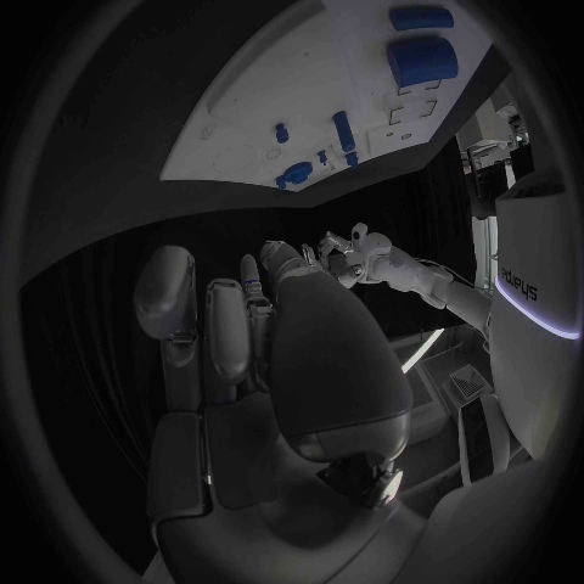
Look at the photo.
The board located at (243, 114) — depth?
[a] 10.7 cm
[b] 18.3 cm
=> [a]
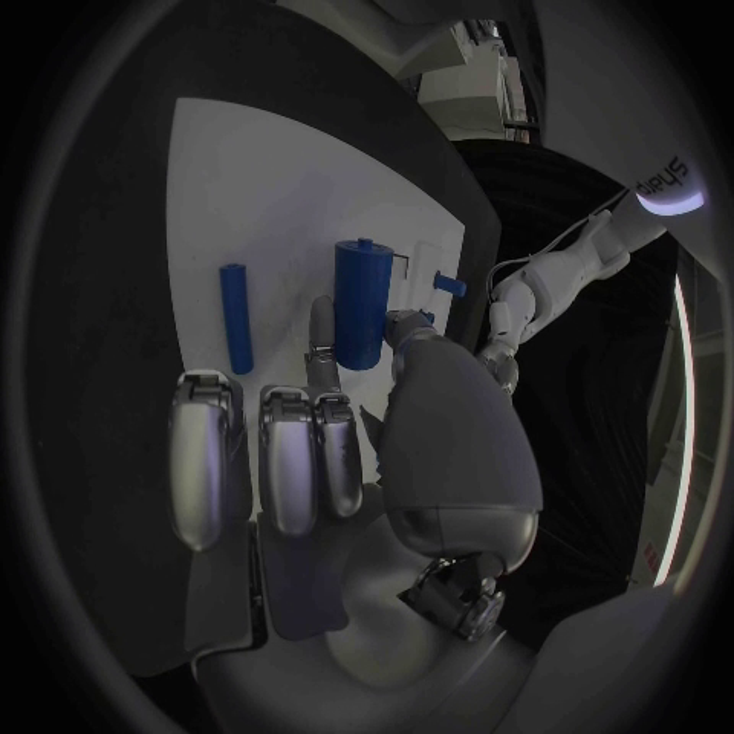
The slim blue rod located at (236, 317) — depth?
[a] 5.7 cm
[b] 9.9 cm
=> [b]
